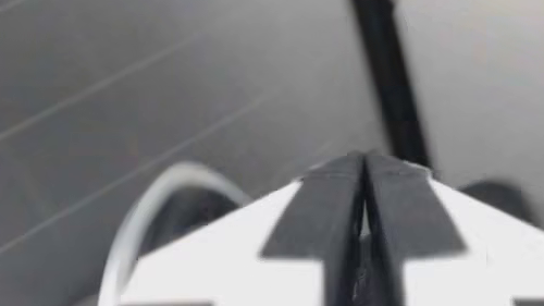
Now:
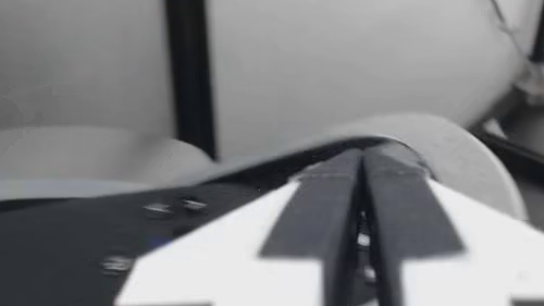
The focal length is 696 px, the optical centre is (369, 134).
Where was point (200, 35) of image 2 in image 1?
[413, 106]
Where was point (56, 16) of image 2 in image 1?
[281, 117]
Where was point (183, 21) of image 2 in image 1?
[395, 97]
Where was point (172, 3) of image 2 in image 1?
[382, 83]
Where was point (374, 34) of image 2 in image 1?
out of view
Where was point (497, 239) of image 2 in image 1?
on the gripper
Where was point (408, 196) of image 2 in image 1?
on the gripper
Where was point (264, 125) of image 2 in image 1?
[497, 172]
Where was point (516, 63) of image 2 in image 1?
out of view
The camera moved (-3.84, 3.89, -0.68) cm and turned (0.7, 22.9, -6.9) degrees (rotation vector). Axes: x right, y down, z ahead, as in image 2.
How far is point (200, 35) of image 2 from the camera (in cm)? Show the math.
Match in image 1: (413, 106)
Lens distortion: small
Without the rotation = (413, 106) rotated by (-0.7, -22.9, 6.9) degrees = (129, 101)
Shift in x = 129 − 200 = -71 px
Pixels from centre = 129 − 369 = -240 px
Depth = (focal length × move right − pixels from centre × move ahead) ÷ shift = (696 × (-3.84) − (-240) × (-0.68)) ÷ (-71) = (-2672.64 − 163.2) ÷ (-71) = -2835.84 ÷ (-71) = 39.9 cm
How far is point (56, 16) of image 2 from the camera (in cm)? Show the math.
Match in image 1: (281, 117)
Lens distortion: small
Without the rotation = (281, 117) rotated by (-0.7, -22.9, 6.9) degrees = (-31, 93)
Shift in x = -31 − 56 = -87 px
Pixels from centre = -31 − 369 = -400 px
Depth = (focal length × move right − pixels from centre × move ahead) ÷ shift = (696 × (-3.84) − (-400) × (-0.68)) ÷ (-87) = (-2672.64 − 272) ÷ (-87) = -2944.64 ÷ (-87) = 33.8 cm
